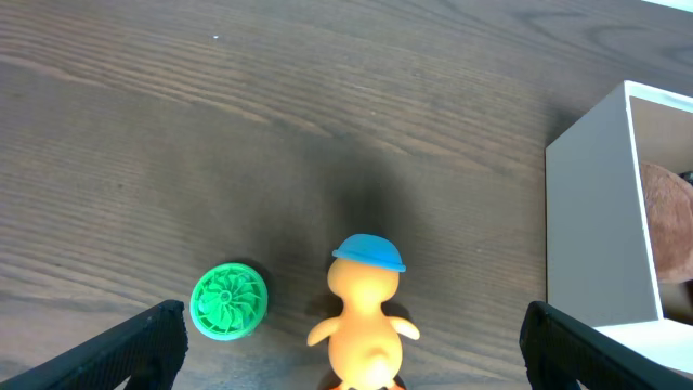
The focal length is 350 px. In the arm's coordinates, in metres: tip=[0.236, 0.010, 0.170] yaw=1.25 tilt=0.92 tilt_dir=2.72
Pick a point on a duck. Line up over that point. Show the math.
Duck: at (364, 348)
Going straight down, the gripper lands at: (313, 350)
Gap right in the image: about 0.030 m
Gap up in the image: about -0.001 m
Image right, in the arm's axes = (cos(yaw), sin(yaw)) = (cos(1.25), sin(1.25)) = (0.315, 0.949)
Image up, in the arm's axes = (-sin(yaw), cos(yaw)) = (-0.949, 0.315)
Move = gap right * image right + gap up * image up = 0.030 * (0.315, 0.949) + (-0.001) * (-0.949, 0.315) = (0.010, 0.028) m
Target = tip + move = (0.236, 0.010) + (0.010, 0.028) = (0.246, 0.038) m
Distance to move = sqrt(0.010^2 + 0.028^2) = 0.030 m
Lined up before the move (within 0.02 m)? 0.030 >= 0.02, so no
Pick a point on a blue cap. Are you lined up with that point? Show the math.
Blue cap: at (369, 249)
Going straight down, the gripper lands at: (313, 350)
Gap right in the image: about 0.035 m
Gap up in the image: about 0.063 m
Image right, in the arm's axes = (cos(yaw), sin(yaw)) = (cos(1.25), sin(1.25)) = (0.315, 0.949)
Image up, in the arm's axes = (-sin(yaw), cos(yaw)) = (-0.949, 0.315)
Move = gap right * image right + gap up * image up = 0.035 * (0.315, 0.949) + 0.063 * (-0.949, 0.315) = (-0.049, 0.053) m
Target = tip + move = (0.236, 0.010) + (-0.049, 0.053) = (0.187, 0.063) m
Distance to move = sqrt((-0.049)^2 + 0.053^2) = 0.072 m
Lined up (within 0.02 m)? 0.072 >= 0.02, so no
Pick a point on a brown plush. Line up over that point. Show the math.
Brown plush: at (667, 190)
Going straight down, the gripper lands at: (313, 350)
Gap right in the image: about 0.243 m
Gap up in the image: about 0.103 m
Image right, in the arm's axes = (cos(yaw), sin(yaw)) = (cos(1.25), sin(1.25)) = (0.315, 0.949)
Image up, in the arm's axes = (-sin(yaw), cos(yaw)) = (-0.949, 0.315)
Move = gap right * image right + gap up * image up = 0.243 * (0.315, 0.949) + 0.103 * (-0.949, 0.315) = (-0.021, 0.263) m
Target = tip + move = (0.236, 0.010) + (-0.021, 0.263) = (0.215, 0.273) m
Distance to move = sqrt((-0.021)^2 + 0.263^2) = 0.264 m
Lined up before the move (within 0.02 m)? 0.264 >= 0.02, so no
